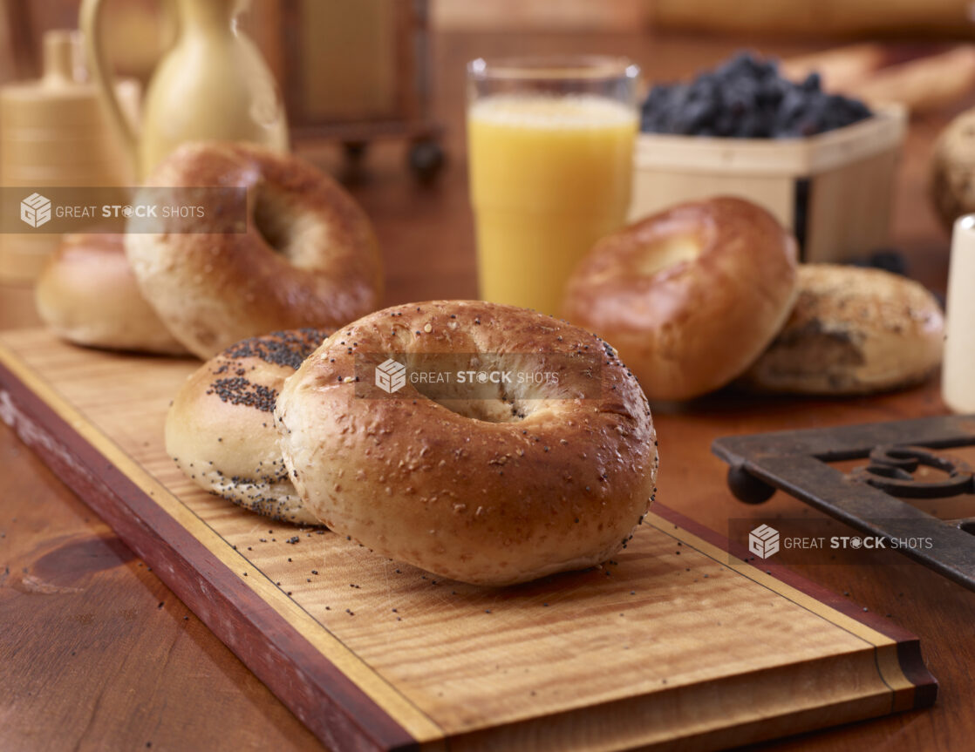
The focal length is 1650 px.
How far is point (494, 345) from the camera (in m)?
0.57
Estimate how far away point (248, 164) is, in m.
0.72
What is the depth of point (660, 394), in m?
0.71
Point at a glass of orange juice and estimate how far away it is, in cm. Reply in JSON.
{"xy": [547, 167], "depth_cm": 79.1}
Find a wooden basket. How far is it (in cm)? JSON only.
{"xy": [786, 180], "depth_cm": 82.2}
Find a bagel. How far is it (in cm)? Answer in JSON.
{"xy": [471, 444], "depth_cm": 53.7}
